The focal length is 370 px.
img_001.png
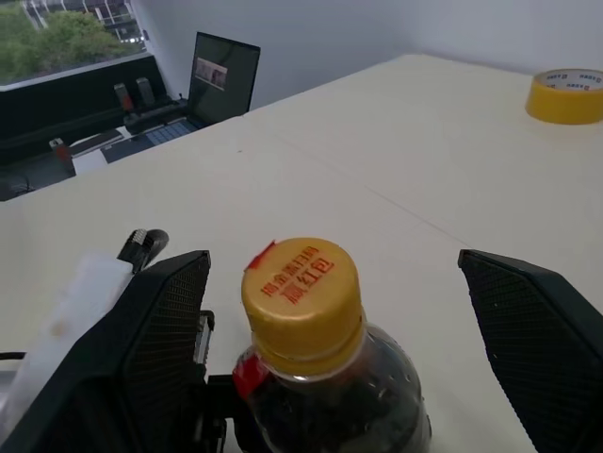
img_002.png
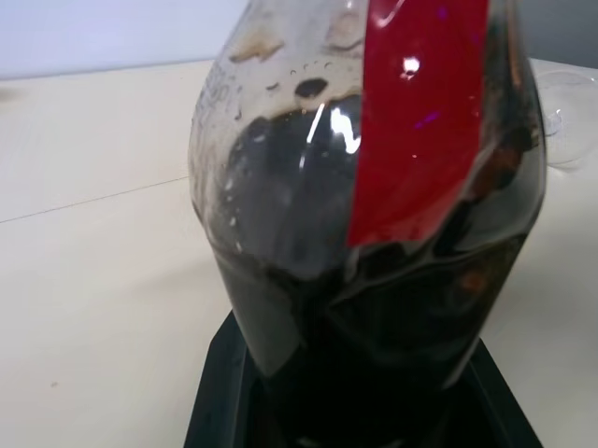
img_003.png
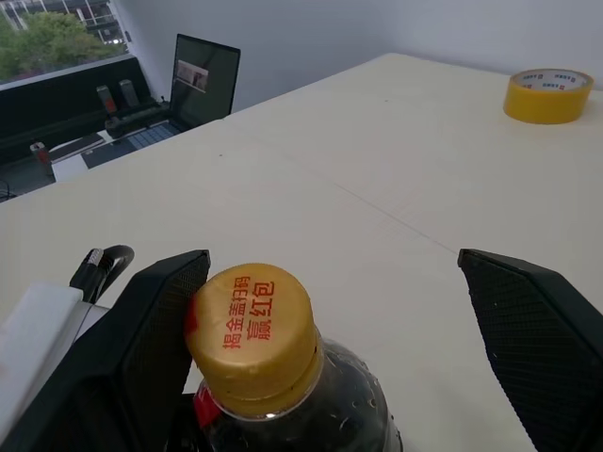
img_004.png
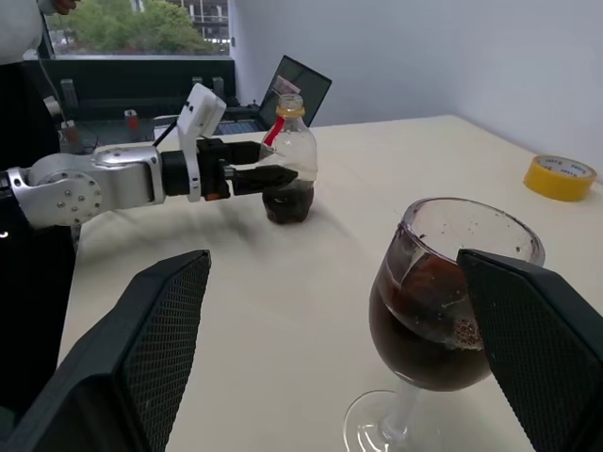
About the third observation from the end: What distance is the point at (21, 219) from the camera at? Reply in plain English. I'd say 0.23 m.
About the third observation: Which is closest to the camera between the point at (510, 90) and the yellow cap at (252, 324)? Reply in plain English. The yellow cap at (252, 324) is the nearer one.
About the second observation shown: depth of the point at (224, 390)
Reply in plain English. Its depth is about 0.06 m.
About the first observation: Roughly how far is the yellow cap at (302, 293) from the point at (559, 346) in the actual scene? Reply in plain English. About 0.05 m apart.
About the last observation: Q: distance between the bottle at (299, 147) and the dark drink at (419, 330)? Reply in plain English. About 0.31 m, straight-line.
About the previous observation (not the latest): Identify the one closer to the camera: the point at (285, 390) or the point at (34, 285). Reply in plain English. The point at (285, 390) is closer to the camera.
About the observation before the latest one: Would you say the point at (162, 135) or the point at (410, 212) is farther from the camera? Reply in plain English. The point at (162, 135) is more distant.
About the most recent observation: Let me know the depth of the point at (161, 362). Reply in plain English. Roughly 0.07 m.
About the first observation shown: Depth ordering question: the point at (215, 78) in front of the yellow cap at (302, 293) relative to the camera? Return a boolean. False
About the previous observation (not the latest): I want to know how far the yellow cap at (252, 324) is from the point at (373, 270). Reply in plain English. approx 0.24 m
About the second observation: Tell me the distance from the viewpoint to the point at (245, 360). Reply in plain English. Approximately 0.06 m.
